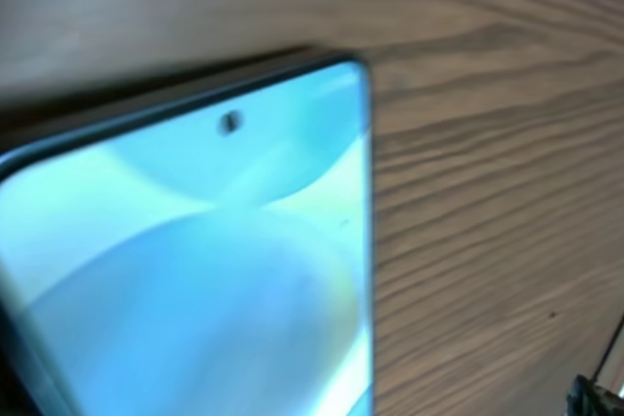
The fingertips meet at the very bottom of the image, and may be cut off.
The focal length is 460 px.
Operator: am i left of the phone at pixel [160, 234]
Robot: no
